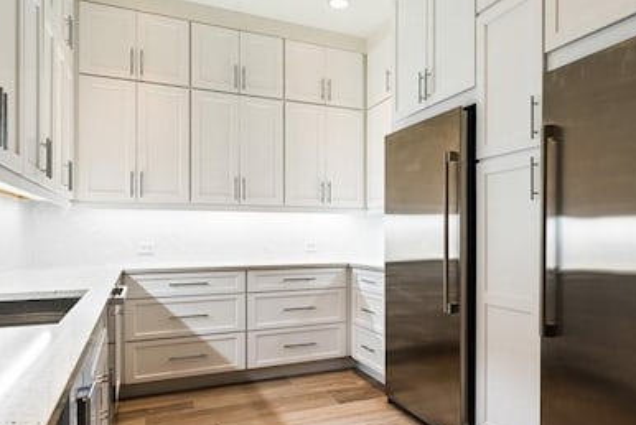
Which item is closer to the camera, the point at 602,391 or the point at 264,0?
the point at 602,391

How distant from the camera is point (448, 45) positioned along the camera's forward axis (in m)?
2.57

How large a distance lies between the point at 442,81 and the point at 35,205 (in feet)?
9.56

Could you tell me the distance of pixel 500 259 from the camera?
2.17 metres

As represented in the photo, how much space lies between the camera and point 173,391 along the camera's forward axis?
3.38 m

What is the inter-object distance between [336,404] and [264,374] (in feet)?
2.50

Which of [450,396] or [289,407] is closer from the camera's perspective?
[450,396]

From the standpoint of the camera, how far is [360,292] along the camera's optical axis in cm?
363

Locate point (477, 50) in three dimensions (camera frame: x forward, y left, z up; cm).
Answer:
(235, -80, 80)

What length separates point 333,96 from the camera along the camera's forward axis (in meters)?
4.17

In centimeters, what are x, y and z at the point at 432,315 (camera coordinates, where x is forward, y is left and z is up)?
(254, -63, -57)

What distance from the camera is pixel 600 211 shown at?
1.55m

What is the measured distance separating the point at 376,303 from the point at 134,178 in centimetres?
197

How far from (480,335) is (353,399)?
1197mm

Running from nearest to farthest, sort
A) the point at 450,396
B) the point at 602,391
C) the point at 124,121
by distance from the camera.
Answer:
the point at 602,391, the point at 450,396, the point at 124,121

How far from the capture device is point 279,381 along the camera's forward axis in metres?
3.57

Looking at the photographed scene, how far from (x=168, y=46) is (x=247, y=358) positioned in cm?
238

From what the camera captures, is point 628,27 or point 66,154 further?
point 66,154

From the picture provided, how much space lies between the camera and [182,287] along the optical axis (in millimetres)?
3373

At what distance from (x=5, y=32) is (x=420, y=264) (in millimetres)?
2073

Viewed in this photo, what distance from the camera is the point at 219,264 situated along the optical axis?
3.58m

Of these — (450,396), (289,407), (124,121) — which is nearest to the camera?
(450,396)

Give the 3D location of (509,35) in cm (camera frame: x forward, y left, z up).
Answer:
(213, -88, 80)
